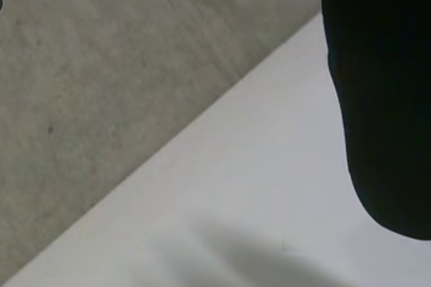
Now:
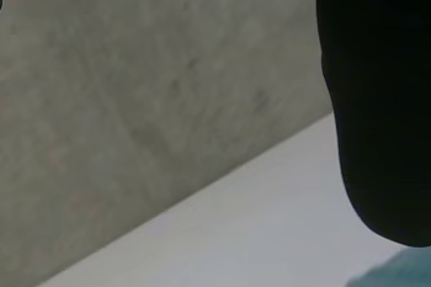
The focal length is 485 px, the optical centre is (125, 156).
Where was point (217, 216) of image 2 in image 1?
[311, 59]
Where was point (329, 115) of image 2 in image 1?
out of view
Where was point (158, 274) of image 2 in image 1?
[256, 133]
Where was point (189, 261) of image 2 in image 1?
[292, 110]
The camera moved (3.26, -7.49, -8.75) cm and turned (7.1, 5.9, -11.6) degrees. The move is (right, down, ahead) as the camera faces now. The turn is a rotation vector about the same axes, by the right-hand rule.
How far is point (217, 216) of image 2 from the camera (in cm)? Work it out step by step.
Same point in image 1: (311, 59)
Lens distortion: small
With the camera's turn undone = (311, 59) rotated by (-7.1, -5.9, 11.6) degrees = (263, 155)
Parallax in y = 155 − 216 = -61 px
Pixels from centre = 155 − 156 = -1 px
Depth = (focal length × move down − pixels from centre × move ahead) ÷ parallax = (485 × (-7.49) − (-1) × (-8.75)) ÷ (-61) = (-3632.65 − 8.75) ÷ (-61) = -3641.4 ÷ (-61) = 59.7 cm
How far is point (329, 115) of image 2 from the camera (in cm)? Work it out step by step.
Same point in image 1: out of view, so can't triangulate
Depth by eye ≈ 75.4 cm
